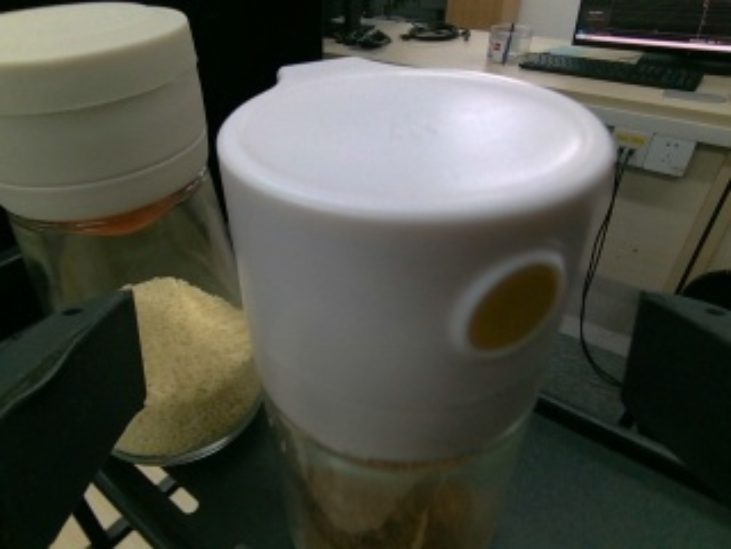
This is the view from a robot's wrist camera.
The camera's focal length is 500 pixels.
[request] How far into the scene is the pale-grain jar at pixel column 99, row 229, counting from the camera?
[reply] It's roughly 13.2 cm from the lens.
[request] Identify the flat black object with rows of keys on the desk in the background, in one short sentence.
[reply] It is a computer keyboard.
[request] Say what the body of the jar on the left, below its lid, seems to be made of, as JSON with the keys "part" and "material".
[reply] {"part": "jar body", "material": "clear glass or plastic"}
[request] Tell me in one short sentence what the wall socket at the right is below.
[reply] The wall socket is below the desk top.
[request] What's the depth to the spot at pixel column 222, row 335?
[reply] The depth is 16.3 cm.
